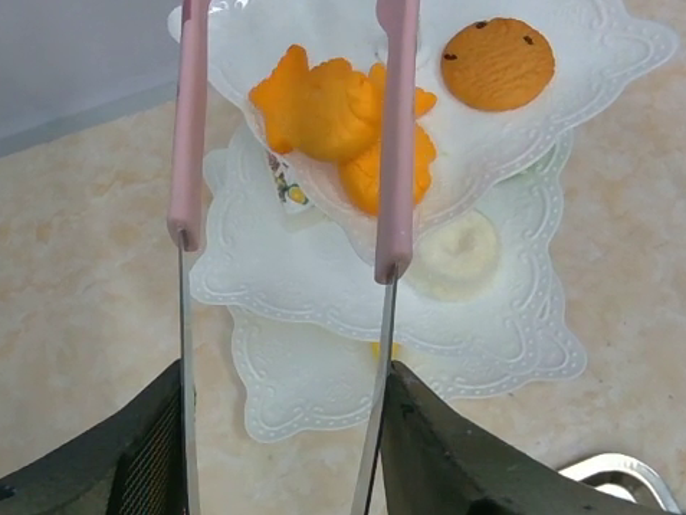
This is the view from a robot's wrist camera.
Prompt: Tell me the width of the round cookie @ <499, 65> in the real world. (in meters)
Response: 0.045 m.

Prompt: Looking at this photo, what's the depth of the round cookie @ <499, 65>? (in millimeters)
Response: 244 mm.

